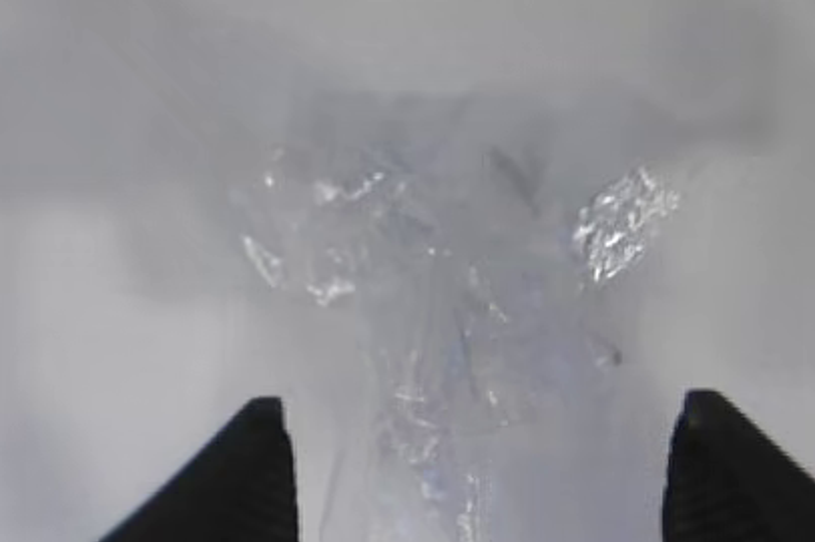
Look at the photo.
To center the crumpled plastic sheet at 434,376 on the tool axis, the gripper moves 0.008 meters to the left and 0.035 meters down.
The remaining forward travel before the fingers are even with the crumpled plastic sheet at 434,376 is 0.062 meters.
